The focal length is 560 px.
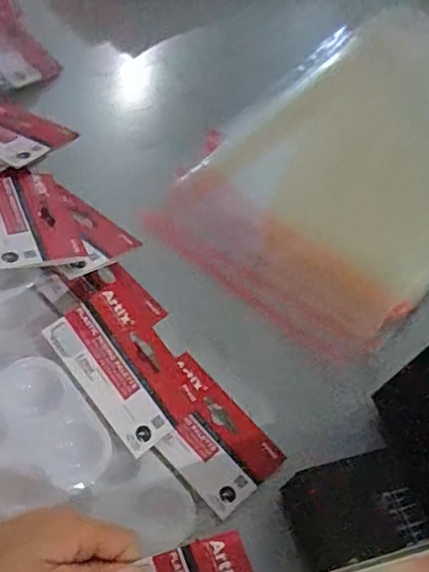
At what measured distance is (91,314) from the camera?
1.171 ft

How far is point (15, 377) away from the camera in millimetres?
318

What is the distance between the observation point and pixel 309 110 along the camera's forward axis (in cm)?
57.4

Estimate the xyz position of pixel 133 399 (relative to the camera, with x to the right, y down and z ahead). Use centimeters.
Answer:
(-5.2, 7.3, 35.3)

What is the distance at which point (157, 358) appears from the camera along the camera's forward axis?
0.37 meters

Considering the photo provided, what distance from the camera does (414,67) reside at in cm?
66.4

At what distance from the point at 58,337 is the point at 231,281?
164 mm

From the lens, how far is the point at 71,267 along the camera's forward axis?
36.4cm

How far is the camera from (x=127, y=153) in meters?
0.61

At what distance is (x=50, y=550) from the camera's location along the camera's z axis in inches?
9.07

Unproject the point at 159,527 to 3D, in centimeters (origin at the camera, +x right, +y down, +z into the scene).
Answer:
(-3.3, 14.7, 32.4)

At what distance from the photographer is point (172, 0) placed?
2.186 ft

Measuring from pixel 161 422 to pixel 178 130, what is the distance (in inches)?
14.97

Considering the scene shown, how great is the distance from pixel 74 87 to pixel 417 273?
1.099ft

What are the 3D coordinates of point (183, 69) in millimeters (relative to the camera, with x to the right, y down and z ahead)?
(-39, -208, 629)

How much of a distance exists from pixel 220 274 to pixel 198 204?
0.07 m
